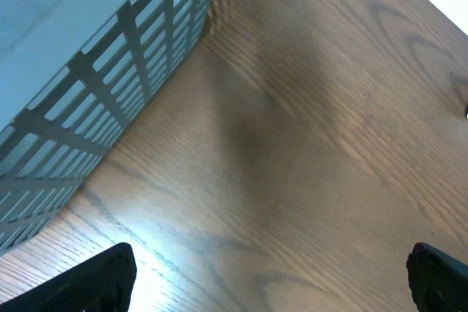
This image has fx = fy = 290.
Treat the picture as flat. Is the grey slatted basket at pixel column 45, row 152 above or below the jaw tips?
Above.
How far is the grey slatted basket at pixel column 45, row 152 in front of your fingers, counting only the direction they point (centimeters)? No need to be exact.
9 cm.
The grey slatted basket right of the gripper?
No.
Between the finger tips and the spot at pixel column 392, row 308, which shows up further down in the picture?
The spot at pixel column 392, row 308.
